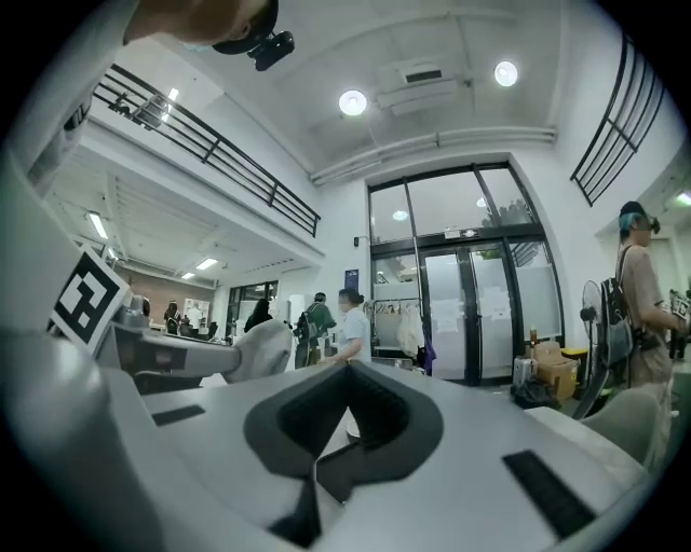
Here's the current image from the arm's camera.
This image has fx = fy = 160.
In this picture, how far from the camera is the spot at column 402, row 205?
Roughly 3.41 m from the viewpoint.
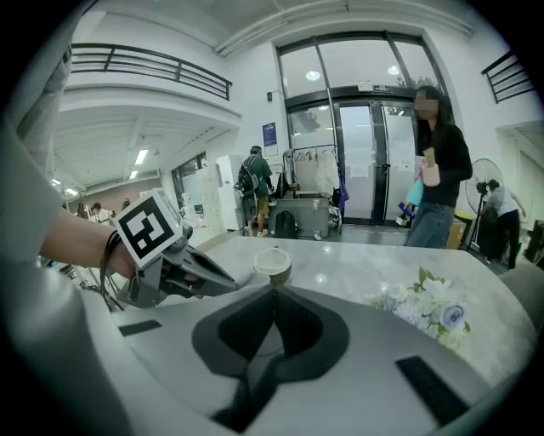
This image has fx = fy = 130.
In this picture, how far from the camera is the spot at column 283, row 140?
Roughly 2.23 m from the viewpoint.
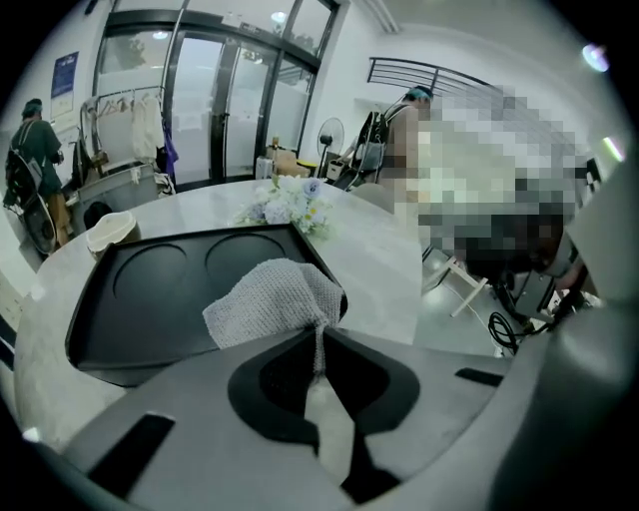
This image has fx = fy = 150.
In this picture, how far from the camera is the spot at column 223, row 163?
Roughly 2.07 m from the viewpoint.
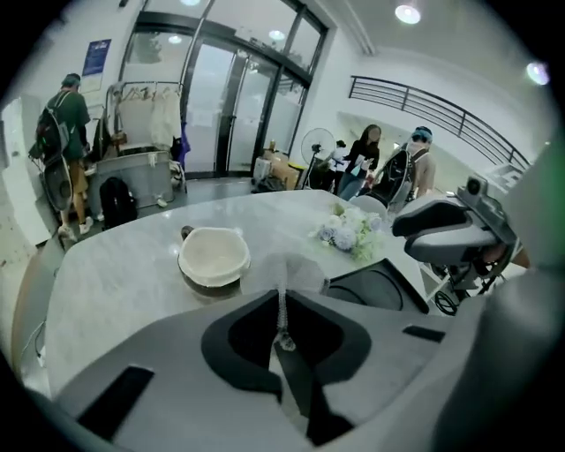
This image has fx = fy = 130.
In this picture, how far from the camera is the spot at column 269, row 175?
Roughly 2.44 m from the viewpoint.
